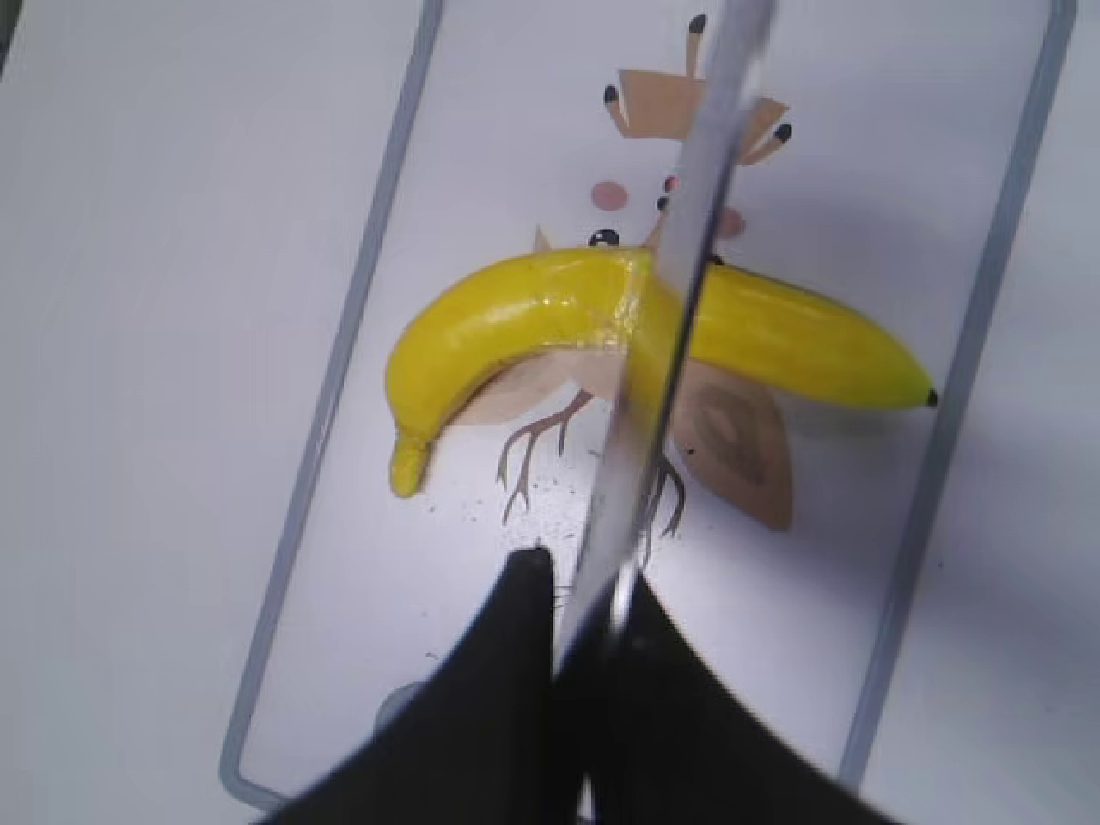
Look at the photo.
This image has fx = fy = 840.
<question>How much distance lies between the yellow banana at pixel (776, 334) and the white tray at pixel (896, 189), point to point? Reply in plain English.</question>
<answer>The yellow banana at pixel (776, 334) and the white tray at pixel (896, 189) are 7.6 cm apart.</answer>
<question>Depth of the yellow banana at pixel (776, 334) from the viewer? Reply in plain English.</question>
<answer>The z-distance from the camera to the yellow banana at pixel (776, 334) is 26.7 cm.</answer>
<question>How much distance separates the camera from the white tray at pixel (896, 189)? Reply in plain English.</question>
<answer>From where the picture was taken, the white tray at pixel (896, 189) is about 29.4 cm away.</answer>
